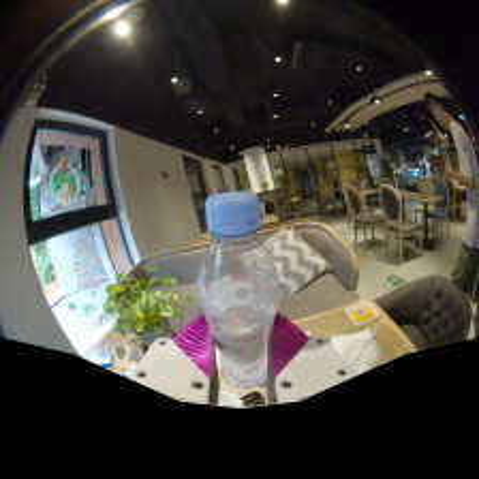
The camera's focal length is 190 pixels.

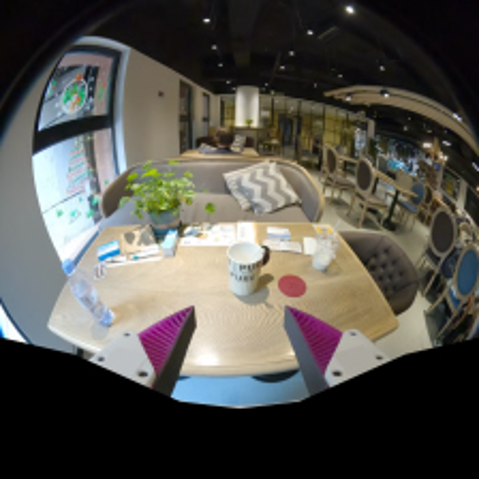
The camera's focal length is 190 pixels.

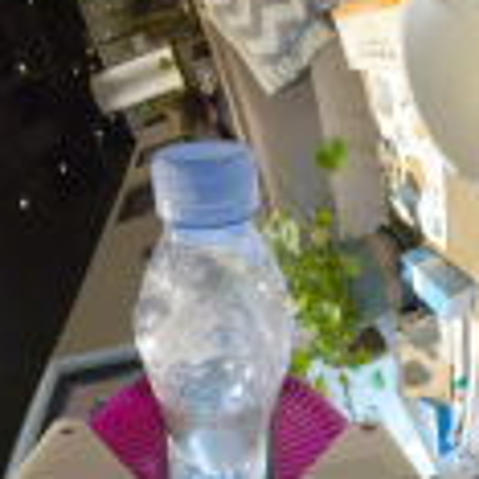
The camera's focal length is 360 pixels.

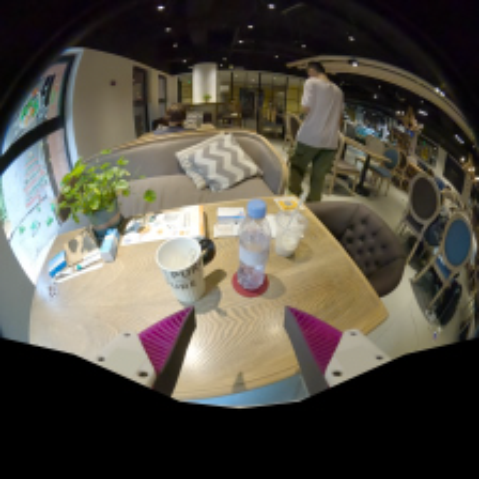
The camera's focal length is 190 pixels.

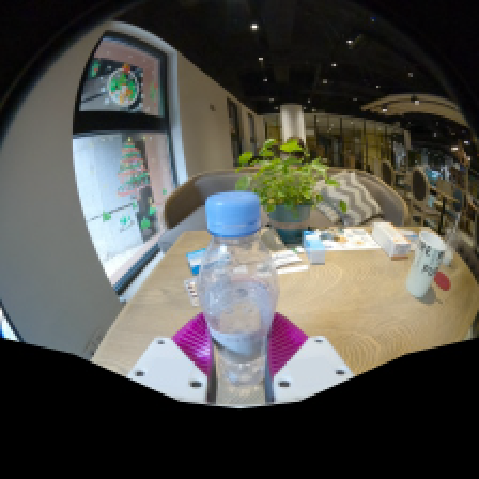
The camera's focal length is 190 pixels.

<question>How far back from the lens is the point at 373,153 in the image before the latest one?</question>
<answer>Maybe 2.05 meters.</answer>
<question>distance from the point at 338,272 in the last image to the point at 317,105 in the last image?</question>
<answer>Around 6.18 meters.</answer>
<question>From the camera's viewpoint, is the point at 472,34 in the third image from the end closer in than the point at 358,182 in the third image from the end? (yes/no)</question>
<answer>Yes.</answer>
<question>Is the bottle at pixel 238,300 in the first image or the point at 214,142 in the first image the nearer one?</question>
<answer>The bottle at pixel 238,300 in the first image, by the look of it.</answer>
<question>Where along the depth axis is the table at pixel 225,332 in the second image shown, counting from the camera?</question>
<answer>It's 0.41 meters away.</answer>
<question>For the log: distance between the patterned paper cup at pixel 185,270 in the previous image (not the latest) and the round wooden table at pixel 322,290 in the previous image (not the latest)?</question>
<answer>Estimated: 0.34 meters.</answer>
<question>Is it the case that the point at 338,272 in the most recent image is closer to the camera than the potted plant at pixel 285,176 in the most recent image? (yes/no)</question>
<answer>Yes.</answer>
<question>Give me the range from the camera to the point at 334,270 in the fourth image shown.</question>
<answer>Around 0.48 meters.</answer>
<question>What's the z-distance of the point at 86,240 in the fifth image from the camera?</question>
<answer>The point at 86,240 in the fifth image sits about 0.62 meters away.</answer>
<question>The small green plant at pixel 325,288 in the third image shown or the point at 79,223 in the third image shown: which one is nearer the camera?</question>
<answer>The small green plant at pixel 325,288 in the third image shown sits closer.</answer>
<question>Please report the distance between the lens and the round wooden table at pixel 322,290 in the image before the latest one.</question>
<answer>The camera is 0.44 meters from the round wooden table at pixel 322,290 in the image before the latest one.</answer>
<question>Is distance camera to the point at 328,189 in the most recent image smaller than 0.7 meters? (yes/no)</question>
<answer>No.</answer>
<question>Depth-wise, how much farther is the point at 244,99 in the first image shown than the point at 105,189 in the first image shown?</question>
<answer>Roughly 1.28 meters.</answer>
